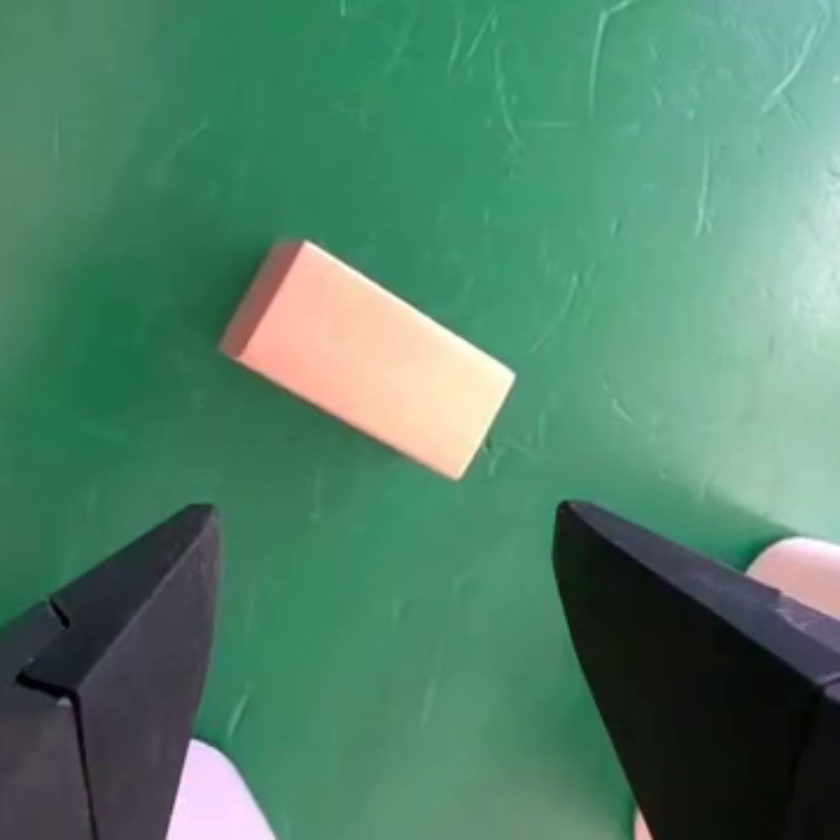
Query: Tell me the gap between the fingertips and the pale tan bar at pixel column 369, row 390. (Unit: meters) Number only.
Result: 0.065
